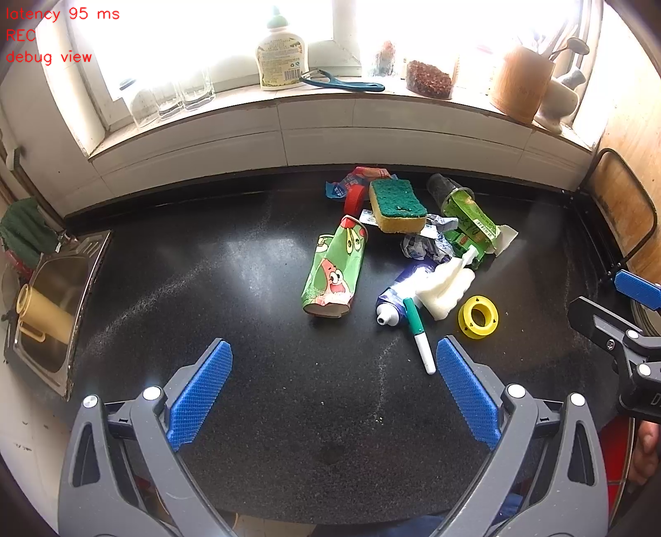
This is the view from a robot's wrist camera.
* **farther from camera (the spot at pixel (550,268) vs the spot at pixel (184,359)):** the spot at pixel (550,268)
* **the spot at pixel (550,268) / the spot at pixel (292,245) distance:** 453 mm
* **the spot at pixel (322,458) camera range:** 222 mm
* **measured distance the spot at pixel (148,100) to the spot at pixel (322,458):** 611 mm
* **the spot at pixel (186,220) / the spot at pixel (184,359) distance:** 257 mm
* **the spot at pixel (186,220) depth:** 409 mm
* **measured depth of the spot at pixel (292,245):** 367 mm
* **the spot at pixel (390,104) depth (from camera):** 305 mm
